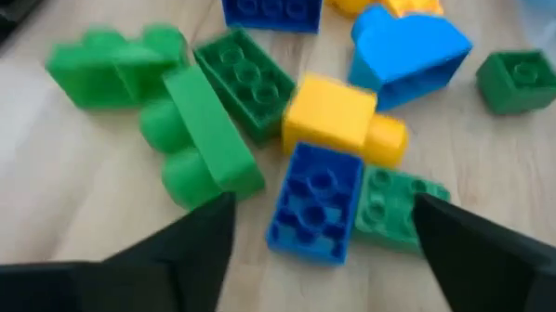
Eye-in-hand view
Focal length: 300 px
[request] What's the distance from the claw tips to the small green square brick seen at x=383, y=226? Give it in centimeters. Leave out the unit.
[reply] 3.3
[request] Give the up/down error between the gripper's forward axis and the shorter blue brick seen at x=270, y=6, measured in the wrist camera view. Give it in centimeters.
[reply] 7.6 up
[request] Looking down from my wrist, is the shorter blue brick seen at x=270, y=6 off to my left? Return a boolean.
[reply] True
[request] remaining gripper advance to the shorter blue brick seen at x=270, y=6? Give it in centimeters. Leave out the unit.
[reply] 11.4
